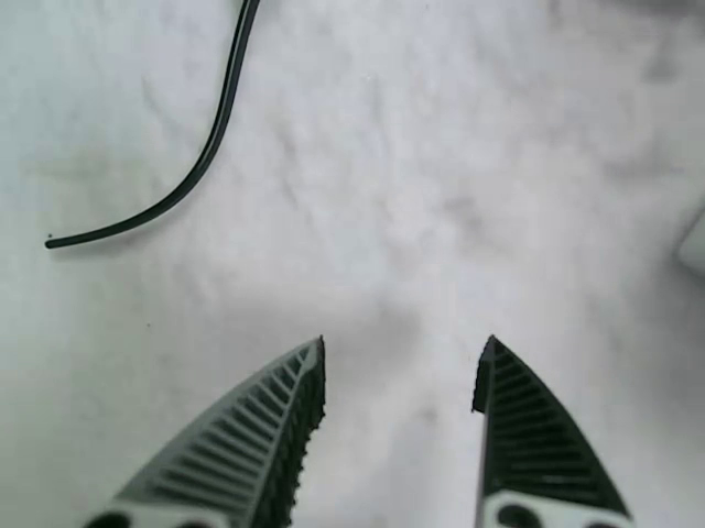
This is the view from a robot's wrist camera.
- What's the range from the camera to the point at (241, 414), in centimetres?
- 9.8cm
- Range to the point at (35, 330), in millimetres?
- 158mm
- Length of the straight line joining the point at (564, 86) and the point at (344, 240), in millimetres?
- 69mm
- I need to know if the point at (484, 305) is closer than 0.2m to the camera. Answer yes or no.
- yes
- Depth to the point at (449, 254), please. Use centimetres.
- 13.6cm
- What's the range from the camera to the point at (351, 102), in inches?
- 5.4in
